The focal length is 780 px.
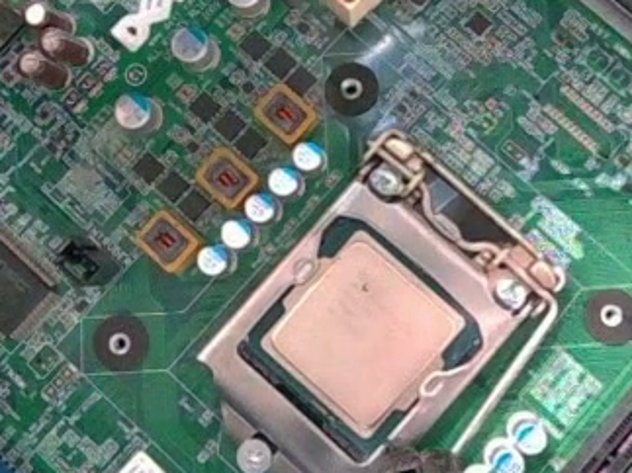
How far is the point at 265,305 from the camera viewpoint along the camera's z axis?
0.17 m

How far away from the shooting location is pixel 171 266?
0.17 meters

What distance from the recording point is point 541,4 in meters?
0.17

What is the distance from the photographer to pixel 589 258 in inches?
6.59

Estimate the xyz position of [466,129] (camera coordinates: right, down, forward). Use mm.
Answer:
(34, -24, 171)

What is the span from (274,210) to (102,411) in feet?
0.19

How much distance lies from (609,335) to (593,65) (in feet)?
0.20

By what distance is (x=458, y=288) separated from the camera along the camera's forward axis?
0.17m

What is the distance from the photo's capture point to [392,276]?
164mm

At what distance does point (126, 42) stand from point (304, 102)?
0.146ft

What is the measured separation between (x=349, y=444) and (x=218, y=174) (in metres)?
0.06

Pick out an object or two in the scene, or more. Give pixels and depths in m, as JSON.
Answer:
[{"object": "green motherboard", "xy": [0, 364], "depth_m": 0.177}]

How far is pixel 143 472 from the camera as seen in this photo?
173mm

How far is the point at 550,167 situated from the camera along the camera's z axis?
16.9 centimetres

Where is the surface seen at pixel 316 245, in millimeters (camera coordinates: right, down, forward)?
(0, 2, 167)
